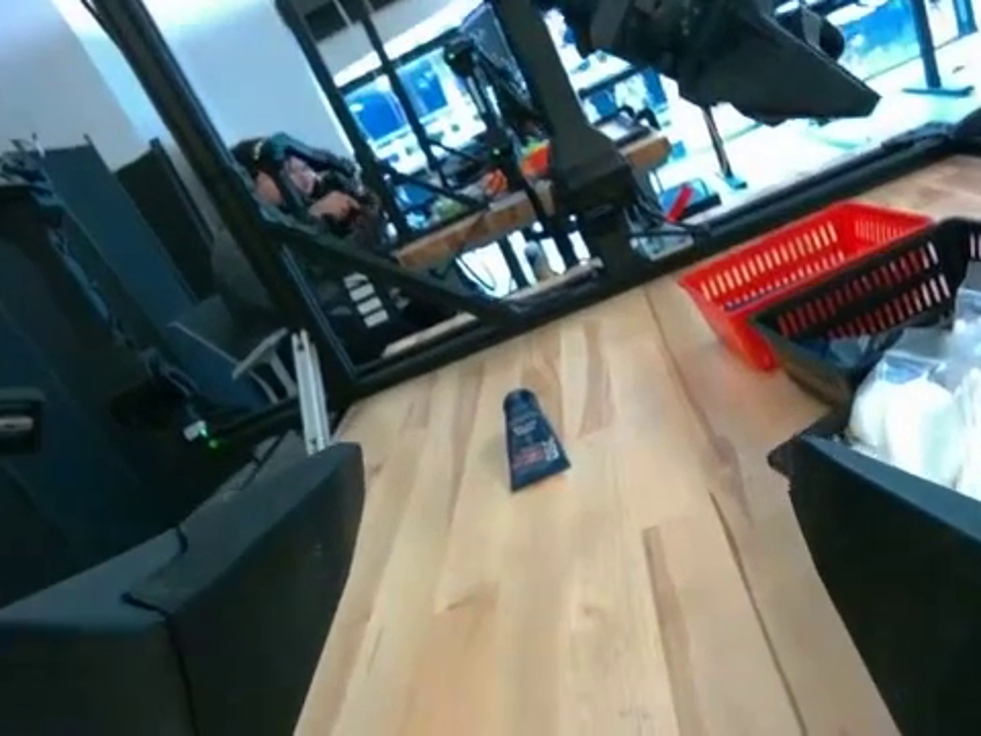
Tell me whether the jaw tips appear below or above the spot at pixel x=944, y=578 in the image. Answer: In the image, the jaw tips are above the spot at pixel x=944, y=578.
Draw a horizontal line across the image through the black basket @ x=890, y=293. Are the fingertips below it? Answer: Yes.
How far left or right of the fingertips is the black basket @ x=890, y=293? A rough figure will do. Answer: Just about 9 inches to the right.
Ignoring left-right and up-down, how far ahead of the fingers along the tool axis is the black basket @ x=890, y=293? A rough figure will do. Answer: 13 inches or so.
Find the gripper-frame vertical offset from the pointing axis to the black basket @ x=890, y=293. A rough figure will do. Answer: You'd move 2 inches down.
